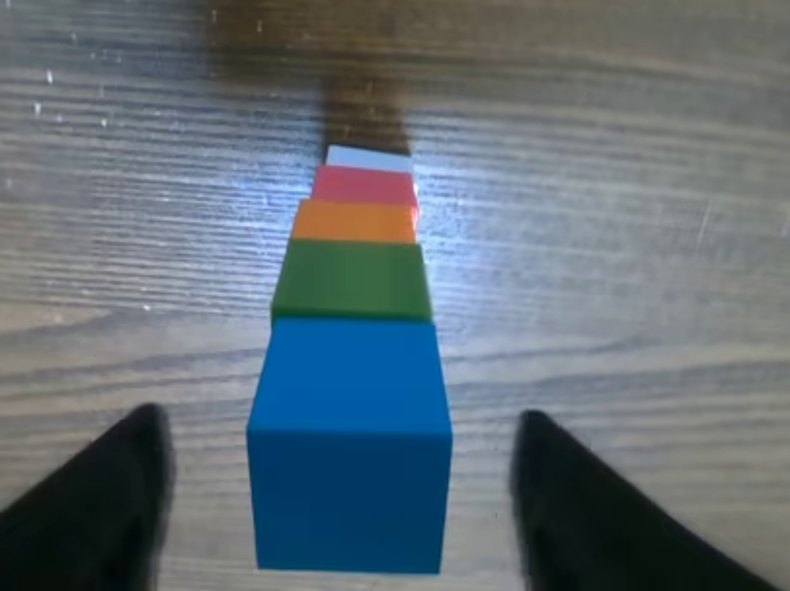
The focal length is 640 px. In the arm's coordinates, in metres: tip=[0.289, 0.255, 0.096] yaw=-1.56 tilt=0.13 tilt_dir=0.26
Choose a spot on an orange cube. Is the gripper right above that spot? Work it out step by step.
Orange cube: pixel (338, 221)
Spot straight below the gripper: (340, 442)
Error right in the picture: about -0.003 m
Error up in the picture: about 0.021 m
Picture right, in the arm's axes = (cos(yaw), sin(yaw)) = (cos(-1.56), sin(-1.56)) = (0.011, -1.000)
Picture up, in the arm's axes = (-sin(yaw), cos(yaw)) = (1.000, 0.011)
Move = error right * picture right + error up * picture up = -0.003 * (0.011, -1.000) + 0.021 * (1.000, 0.011) = (0.021, 0.003) m
New position = tip + move = (0.289, 0.255) + (0.021, 0.003) = (0.310, 0.258) m
Length of the move = sqrt(0.021^2 + 0.003^2) = 0.021 m
Lined up (within 0.02 m)? 0.021 >= 0.02, so no
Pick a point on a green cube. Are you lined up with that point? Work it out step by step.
Green cube: pixel (348, 279)
Spot straight below the gripper: (340, 442)
Error right in the picture: about 0.000 m
Error up in the picture: about 0.019 m
Picture right, in the arm's axes = (cos(yaw), sin(yaw)) = (cos(-1.56), sin(-1.56)) = (0.011, -1.000)
Picture up, in the arm's axes = (-sin(yaw), cos(yaw)) = (1.000, 0.011)
Move = error right * picture right + error up * picture up = 0.000 * (0.011, -1.000) + 0.019 * (1.000, 0.011) = (0.019, 0.000) m
New position = tip + move = (0.289, 0.255) + (0.019, 0.000) = (0.308, 0.255) m
Length of the move = sqrt(0.019^2 + 0.000^2) = 0.019 m
Lined up (within 0.02 m)? 0.019 < 0.02, so yes
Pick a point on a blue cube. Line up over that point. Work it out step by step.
Blue cube: pixel (348, 432)
Spot straight below the gripper: (340, 442)
Error right in the picture: about 0.001 m
Error up in the picture: about 0.016 m
Picture right, in the arm's axes = (cos(yaw), sin(yaw)) = (cos(-1.56), sin(-1.56)) = (0.011, -1.000)
Picture up, in the arm's axes = (-sin(yaw), cos(yaw)) = (1.000, 0.011)
Move = error right * picture right + error up * picture up = 0.001 * (0.011, -1.000) + 0.016 * (1.000, 0.011) = (0.016, -0.001) m
New position = tip + move = (0.289, 0.255) + (0.016, -0.001) = (0.305, 0.254) m
Length of the move = sqrt(0.016^2 + (-0.001)^2) = 0.016 m
Lined up before the move (within 0.02 m)? 0.016 < 0.02, so yes
